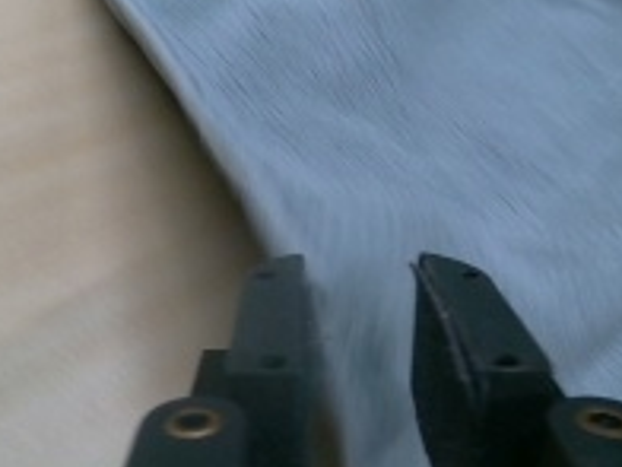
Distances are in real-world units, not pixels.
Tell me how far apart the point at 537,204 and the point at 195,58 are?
13.1 cm

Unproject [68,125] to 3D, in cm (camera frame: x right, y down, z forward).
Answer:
(-6.4, -2.8, 18.1)

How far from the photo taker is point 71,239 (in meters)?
0.160

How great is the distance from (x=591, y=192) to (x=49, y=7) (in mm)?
203

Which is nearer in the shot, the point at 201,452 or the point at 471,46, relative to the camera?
the point at 201,452

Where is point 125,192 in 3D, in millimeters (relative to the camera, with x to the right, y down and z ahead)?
(-47, -10, 176)

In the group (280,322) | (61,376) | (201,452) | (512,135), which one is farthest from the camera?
(512,135)

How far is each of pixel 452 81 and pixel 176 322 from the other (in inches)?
6.43

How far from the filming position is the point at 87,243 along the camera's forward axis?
0.162 meters

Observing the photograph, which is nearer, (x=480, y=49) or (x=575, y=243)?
(x=575, y=243)

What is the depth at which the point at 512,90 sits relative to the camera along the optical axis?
0.289 meters

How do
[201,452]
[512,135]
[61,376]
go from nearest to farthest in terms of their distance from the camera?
[201,452], [61,376], [512,135]

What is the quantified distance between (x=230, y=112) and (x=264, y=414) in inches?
5.28

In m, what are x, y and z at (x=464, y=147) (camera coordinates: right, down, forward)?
(0.055, -0.031, 0.252)

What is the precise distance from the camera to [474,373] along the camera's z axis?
0.078m

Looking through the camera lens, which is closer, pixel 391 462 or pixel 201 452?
pixel 201 452

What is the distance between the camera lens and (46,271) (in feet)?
0.500

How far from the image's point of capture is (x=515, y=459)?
0.076m

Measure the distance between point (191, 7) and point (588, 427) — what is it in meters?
0.188

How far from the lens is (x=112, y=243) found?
0.165 m

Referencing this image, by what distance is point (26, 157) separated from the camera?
0.555 ft

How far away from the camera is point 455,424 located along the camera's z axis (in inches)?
3.25

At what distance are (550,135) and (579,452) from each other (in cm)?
23.7
